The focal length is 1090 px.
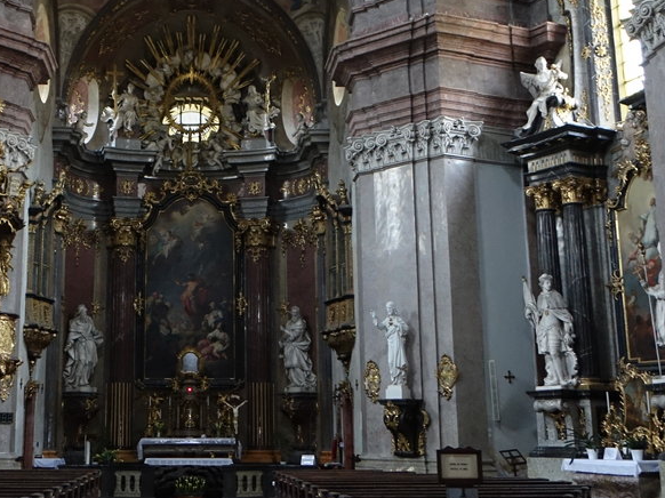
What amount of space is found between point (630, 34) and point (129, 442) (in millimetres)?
15712

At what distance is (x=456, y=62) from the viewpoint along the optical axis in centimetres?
1836

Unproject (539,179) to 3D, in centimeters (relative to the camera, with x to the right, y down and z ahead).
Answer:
(322, -110, 1740)

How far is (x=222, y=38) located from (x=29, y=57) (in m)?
8.63

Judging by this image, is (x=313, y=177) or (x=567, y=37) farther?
(x=313, y=177)

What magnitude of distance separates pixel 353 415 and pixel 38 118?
8.80m

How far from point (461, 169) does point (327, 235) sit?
20.1ft

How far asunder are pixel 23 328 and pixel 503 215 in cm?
850

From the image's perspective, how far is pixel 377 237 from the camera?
726 inches

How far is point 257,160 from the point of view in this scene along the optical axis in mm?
25314

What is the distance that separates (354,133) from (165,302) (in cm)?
789

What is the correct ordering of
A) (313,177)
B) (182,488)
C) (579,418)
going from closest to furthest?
(579,418) → (182,488) → (313,177)

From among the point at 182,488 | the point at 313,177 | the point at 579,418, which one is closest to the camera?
the point at 579,418

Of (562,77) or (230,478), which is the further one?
(230,478)

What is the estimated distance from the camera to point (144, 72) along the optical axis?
2608 cm

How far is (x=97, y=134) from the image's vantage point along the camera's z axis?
2557 centimetres

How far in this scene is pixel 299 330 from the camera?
951 inches

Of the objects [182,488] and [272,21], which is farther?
[272,21]

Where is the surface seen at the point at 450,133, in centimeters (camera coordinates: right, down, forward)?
(191, -190, 1791)

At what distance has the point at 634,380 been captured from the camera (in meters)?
15.9

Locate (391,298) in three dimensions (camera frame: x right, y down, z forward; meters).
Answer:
(0.93, 0.79, 17.93)

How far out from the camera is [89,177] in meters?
25.1

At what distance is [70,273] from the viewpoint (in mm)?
23958
